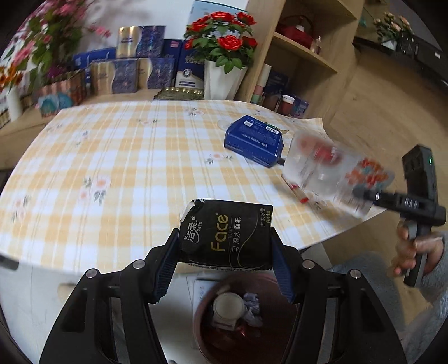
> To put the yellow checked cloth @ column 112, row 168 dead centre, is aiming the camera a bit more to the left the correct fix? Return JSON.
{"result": "yes"}
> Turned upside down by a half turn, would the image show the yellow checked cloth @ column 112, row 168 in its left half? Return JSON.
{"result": "no"}
